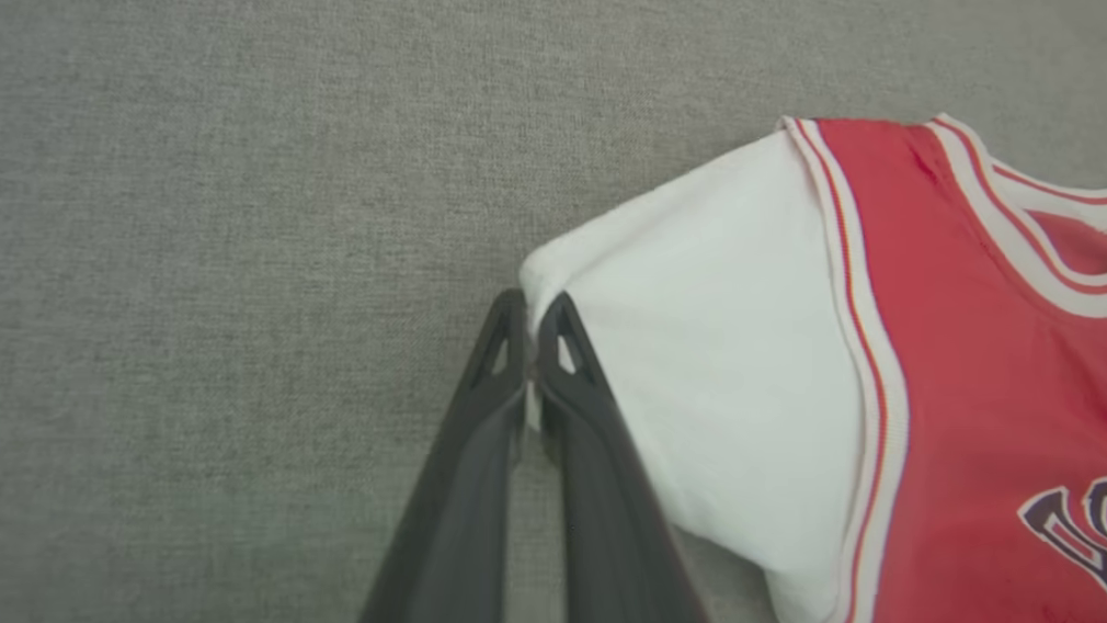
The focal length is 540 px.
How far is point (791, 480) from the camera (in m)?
0.146
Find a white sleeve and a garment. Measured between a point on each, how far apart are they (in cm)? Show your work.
White sleeve: pixel (692, 272), depth ≈ 14.9 cm
Garment: pixel (979, 546), depth ≈ 15.8 cm
Offset in the image plane ≈ 12.8 cm
Depth offset = 15.8 − 14.9 = 0.9 cm
Distance = √(offset in the image plane² + depth offset²) = √(12.8² + 0.9²) = 12.8 cm
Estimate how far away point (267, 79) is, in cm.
15.8
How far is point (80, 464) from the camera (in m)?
0.122
